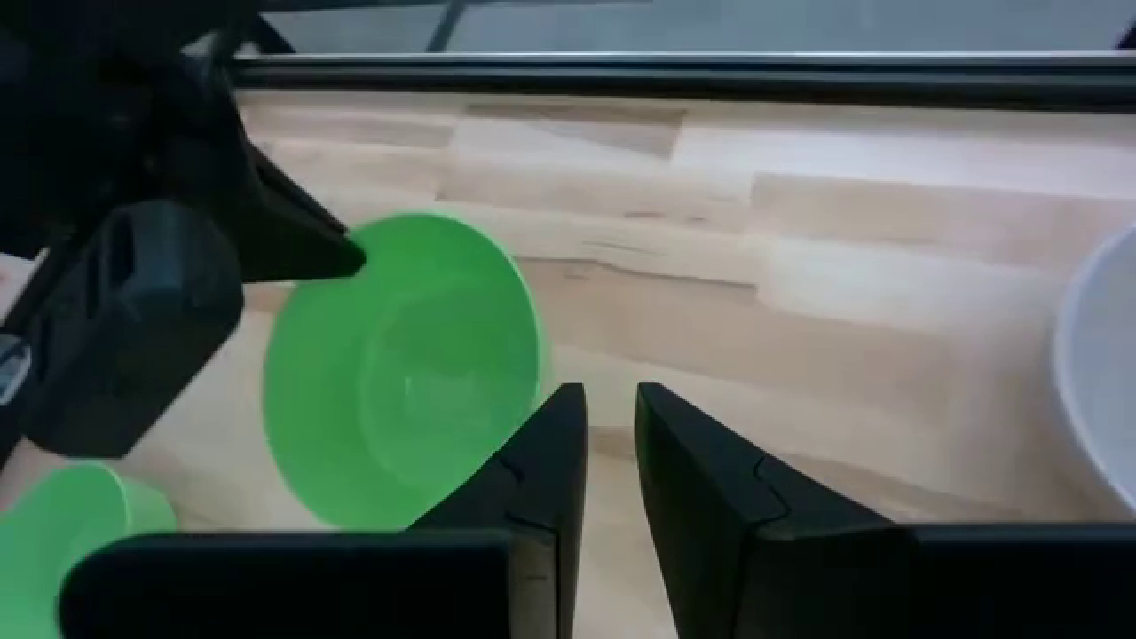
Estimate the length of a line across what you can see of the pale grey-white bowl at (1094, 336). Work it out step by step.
Physical size ≈ 8.7 cm
Edge pixels: (1094, 252), (1094, 496)
Apparent size = 496 - 252 = 244 px
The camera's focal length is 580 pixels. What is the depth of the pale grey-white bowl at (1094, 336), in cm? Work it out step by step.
Depth = focal length * physical size / apparent size = 580 * 8.7 / 244 = 20.7 cm
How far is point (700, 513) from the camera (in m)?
0.07
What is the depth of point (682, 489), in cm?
8.0
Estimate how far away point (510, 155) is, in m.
0.41
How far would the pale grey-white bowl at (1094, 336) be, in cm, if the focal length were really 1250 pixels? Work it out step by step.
Depth = focal length * physical size / apparent size = 1250 * 8.7 / 244 = 44.6 cm
